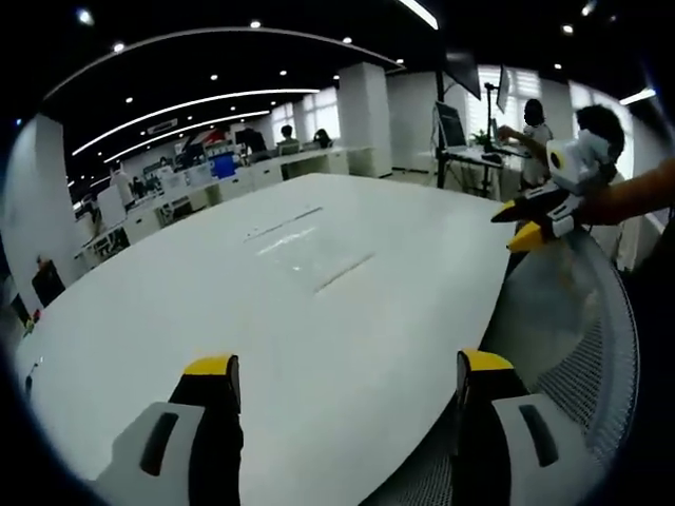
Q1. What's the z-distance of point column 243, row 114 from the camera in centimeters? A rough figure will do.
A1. About 536 centimeters.

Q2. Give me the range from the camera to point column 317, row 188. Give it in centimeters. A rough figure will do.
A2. About 101 centimeters.

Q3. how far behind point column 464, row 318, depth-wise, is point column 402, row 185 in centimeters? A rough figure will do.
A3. About 66 centimeters.

